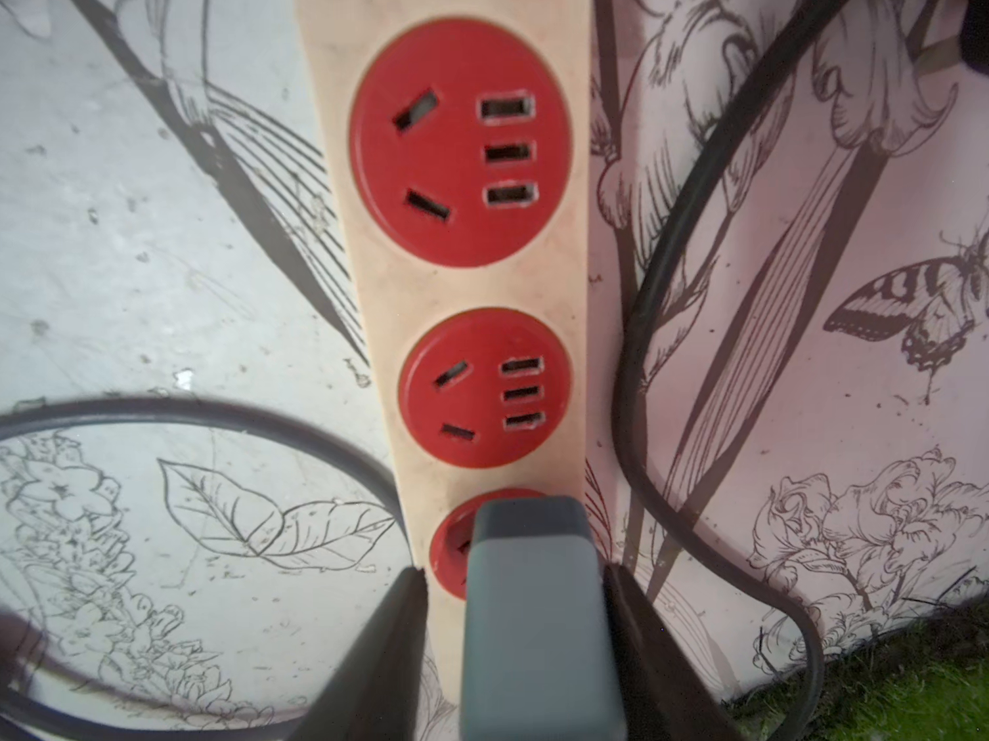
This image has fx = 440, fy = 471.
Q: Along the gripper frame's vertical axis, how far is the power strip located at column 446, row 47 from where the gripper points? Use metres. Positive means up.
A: 0.095
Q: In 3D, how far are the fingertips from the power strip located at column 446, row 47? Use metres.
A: 0.097
